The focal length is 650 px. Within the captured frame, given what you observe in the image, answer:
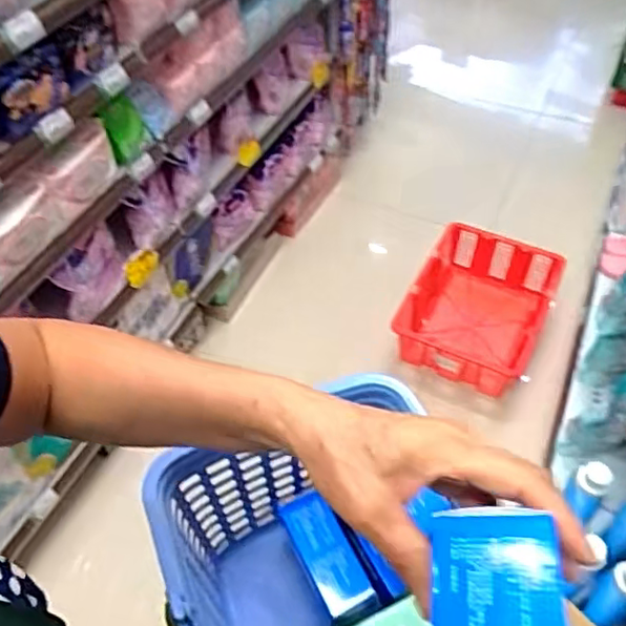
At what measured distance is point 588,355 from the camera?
1.582 meters

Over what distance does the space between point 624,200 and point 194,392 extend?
1.974 meters

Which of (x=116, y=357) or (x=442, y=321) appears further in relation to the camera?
(x=442, y=321)

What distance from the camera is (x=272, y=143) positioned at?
1730 mm

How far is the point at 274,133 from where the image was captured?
170.7 cm

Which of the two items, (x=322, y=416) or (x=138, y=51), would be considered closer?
(x=322, y=416)

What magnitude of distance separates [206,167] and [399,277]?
80.6 centimetres

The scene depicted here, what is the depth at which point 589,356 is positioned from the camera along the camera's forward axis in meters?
1.578

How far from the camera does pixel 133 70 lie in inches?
45.40

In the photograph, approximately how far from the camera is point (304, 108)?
6.138 feet

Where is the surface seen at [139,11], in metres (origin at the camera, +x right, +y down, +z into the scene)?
(-0.292, -0.507, 1.090)

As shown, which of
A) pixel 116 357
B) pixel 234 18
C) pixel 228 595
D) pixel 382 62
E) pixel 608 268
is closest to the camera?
pixel 116 357

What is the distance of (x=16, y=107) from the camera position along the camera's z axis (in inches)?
38.24

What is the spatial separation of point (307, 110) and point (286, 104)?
0.088 meters

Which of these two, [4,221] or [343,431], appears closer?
[343,431]

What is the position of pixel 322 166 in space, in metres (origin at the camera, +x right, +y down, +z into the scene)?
(0.031, -0.449, 1.987)

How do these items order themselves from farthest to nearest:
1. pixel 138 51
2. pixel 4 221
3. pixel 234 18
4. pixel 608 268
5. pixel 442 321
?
pixel 442 321 → pixel 608 268 → pixel 234 18 → pixel 138 51 → pixel 4 221

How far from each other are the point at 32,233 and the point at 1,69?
27.0 cm

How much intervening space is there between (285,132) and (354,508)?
5.417 ft

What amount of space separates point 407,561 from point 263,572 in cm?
51.0

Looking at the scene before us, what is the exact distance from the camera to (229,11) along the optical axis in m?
1.315

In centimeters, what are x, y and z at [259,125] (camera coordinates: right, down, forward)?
(-13.7, -48.5, 168.0)

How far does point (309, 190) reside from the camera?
201.8cm
